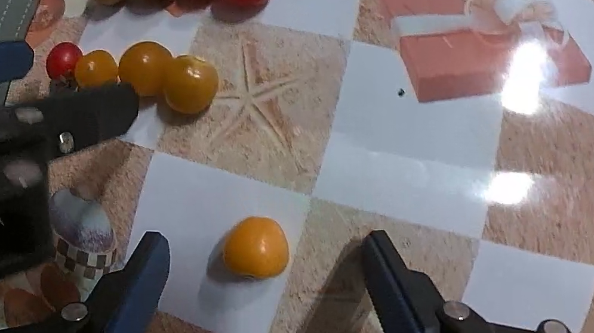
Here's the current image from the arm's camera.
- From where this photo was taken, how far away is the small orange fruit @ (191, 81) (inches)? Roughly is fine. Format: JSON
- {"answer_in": 5}
